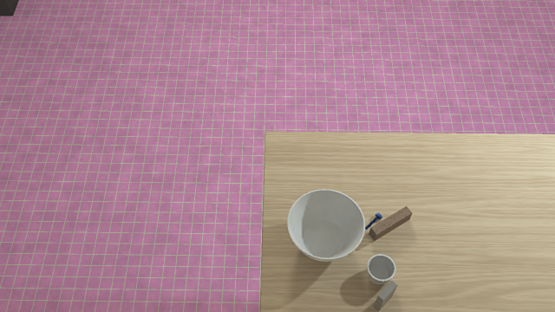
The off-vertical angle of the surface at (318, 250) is 90°.
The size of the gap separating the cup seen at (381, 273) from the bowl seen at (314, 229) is 3.5 centimetres.
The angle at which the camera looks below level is 57°.
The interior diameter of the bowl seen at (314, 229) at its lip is 14.0 centimetres.
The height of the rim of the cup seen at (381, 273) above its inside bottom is 3.3 centimetres.
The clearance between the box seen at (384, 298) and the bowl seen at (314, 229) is 8.4 centimetres.
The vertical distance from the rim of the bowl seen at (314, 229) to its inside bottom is 6.9 centimetres.
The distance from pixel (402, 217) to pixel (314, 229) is 17.5 centimetres.
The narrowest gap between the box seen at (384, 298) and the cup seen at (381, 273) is 0.9 centimetres.
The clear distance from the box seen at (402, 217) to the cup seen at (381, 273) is 4.3 centimetres.
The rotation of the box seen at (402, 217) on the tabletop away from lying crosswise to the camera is 32°.
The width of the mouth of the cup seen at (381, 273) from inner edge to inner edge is 4.7 centimetres.
